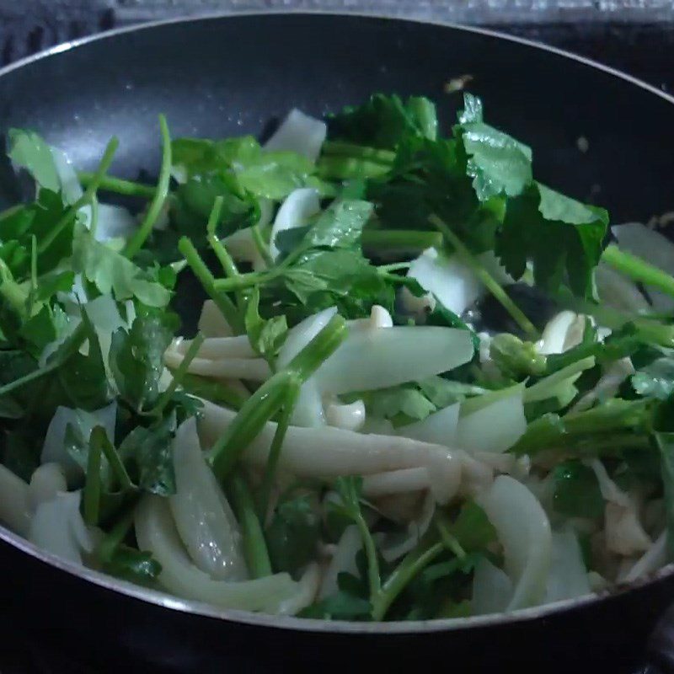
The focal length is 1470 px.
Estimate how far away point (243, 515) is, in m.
0.45
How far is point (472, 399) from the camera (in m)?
0.48
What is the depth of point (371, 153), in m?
0.58
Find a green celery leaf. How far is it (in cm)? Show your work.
Pixel: (384, 121)
Opposite edges: (328, 125), (435, 116)
Size in pixels = √((435 - 328)² + (125 - 116)²) = 107 px
Real size ≈ 4.3 cm
Depth = focal length · real size / size in pixels = 1470 · 4.3 / 107 = 59.1 cm
